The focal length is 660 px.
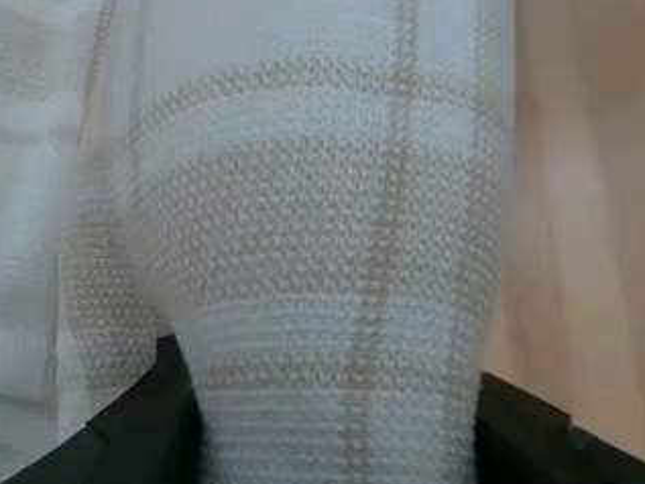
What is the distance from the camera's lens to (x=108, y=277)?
11.6 centimetres

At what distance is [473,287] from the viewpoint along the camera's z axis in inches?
3.53

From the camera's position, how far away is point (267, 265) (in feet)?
0.282

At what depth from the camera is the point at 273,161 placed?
8.9cm

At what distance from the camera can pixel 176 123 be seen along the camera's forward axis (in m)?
0.098

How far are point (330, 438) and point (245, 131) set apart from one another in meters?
0.043

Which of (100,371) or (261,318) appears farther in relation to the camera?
(100,371)

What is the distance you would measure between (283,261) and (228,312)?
10mm

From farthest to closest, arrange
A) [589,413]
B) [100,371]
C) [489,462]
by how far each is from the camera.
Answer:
1. [589,413]
2. [100,371]
3. [489,462]

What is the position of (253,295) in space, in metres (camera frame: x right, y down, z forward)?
(-0.009, 0.007, 0.086)

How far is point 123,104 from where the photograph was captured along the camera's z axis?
0.356 ft

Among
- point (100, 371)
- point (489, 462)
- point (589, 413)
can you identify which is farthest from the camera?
point (589, 413)

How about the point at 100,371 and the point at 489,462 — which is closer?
the point at 489,462

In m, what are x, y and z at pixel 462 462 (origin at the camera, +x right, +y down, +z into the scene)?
(0.016, 0.026, 0.080)

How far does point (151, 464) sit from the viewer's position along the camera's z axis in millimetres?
64

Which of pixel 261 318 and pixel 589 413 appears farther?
pixel 589 413

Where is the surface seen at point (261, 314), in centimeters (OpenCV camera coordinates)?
(-0.8, 0.9, 8.5)

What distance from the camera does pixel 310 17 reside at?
9.6 centimetres

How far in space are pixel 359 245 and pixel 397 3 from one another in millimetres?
37

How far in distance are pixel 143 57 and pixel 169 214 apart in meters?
0.031

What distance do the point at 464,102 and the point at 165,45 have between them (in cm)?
4.7

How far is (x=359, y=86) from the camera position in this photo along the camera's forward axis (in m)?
0.092
